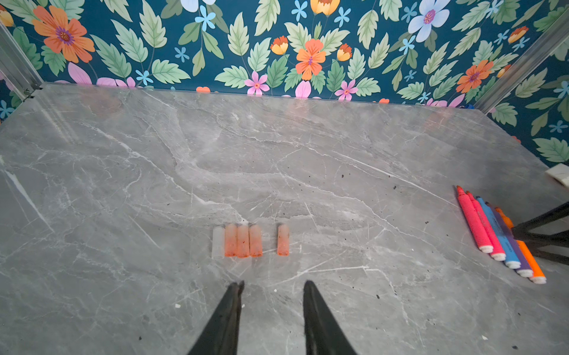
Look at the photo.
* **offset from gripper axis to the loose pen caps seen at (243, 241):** left: 0.04 metres and down: 0.09 metres
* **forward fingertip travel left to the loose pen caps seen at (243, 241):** 0.13 metres
